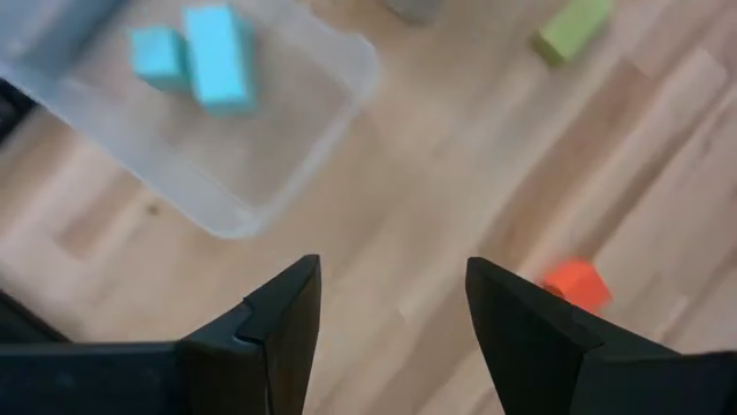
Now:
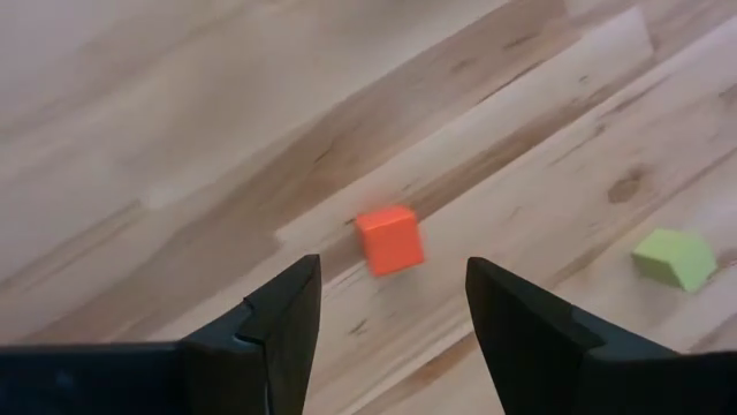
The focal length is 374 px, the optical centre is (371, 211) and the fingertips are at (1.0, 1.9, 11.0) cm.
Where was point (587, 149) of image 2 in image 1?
[703, 164]
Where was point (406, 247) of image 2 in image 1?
[596, 290]
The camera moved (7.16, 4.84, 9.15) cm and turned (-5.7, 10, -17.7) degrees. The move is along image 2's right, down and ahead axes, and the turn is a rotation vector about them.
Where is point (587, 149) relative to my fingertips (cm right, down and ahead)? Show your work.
Match in image 1: (703, 164)
Lens distortion: small
With the camera's turn undone = (703, 164) rotated by (5.7, -10, 17.7) degrees = (607, 217)
Parallax in y = 217 - 149 = 68 px
Pixels from centre = 217 - 211 = 6 px
Depth = (focal length × move down - pixels from centre × move ahead) / parallax = (374 × 4.84 - 6 × 9.15) / 68 = (1810.16 - 54.9) / 68 = 1755.26 / 68 = 25.8 cm
Right of the camera ≈ 15.1 cm
Down from the camera ≈ -4.3 cm
From the fingertips = (right, down, depth) - fingertips = (15.1, -4.3, 25.8) - (1.0, 1.9, 11.0) = (14.1, -6.2, 14.8) cm
Between the fingers? no
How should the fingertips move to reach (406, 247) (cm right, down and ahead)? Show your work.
Match in image 1: (596, 290)
Lens distortion: small
With the camera's turn undone = (596, 290) rotated by (5.7, -10, 17.7) degrees = (487, 296)
Parallax in x = 487 - 406 = 81 px
Pixels from centre = 487 - 371 = 116 px
Depth = (focal length × move right - pixels from centre × move ahead) / parallax = (374 × 7.16 - 116 × 9.15) / 81 = (2677.84 - 1061.4) / 81 = 1616.44 / 81 = 20.0 cm
Right of the camera = (x - centre x) × depth / focal length = (406 - 371) × 20.0 / 374 = 1.9 cm
Down from the camera = (y - centre y) × depth / focal length = (247 - 211) × 20.0 / 374 = 1.9 cm
From the fingertips = (right, down, depth) - fingertips = (1.9, 1.9, 20.0) - (1.0, 1.9, 11.0) = (0.9, 0.0, 9.0) cm
Between the fingers? no
